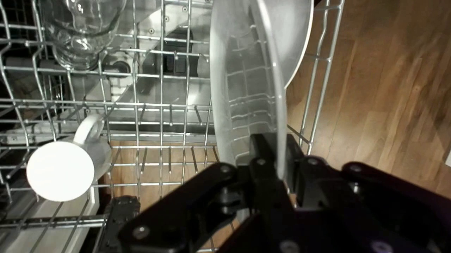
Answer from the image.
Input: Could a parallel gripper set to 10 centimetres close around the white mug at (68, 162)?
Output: yes
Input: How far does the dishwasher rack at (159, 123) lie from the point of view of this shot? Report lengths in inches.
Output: 17.9 inches
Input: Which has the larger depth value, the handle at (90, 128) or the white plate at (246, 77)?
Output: the handle
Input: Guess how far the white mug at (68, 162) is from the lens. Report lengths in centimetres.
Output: 34.0 centimetres
